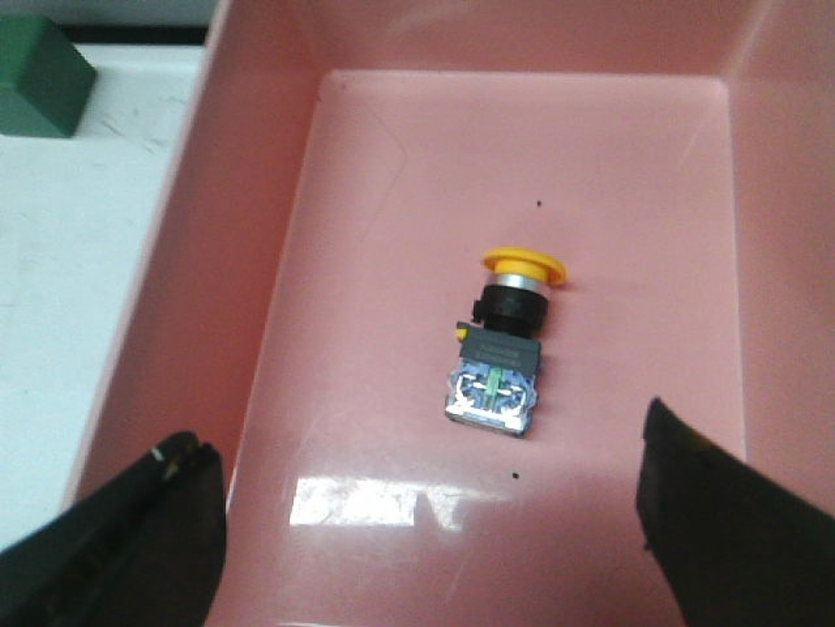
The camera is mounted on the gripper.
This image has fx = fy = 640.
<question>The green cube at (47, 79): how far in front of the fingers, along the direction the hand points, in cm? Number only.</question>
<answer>26.9</answer>
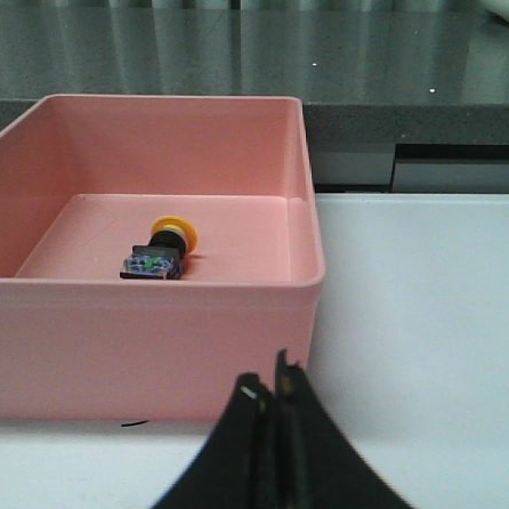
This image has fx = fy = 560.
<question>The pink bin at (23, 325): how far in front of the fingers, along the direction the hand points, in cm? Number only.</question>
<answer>15.3</answer>
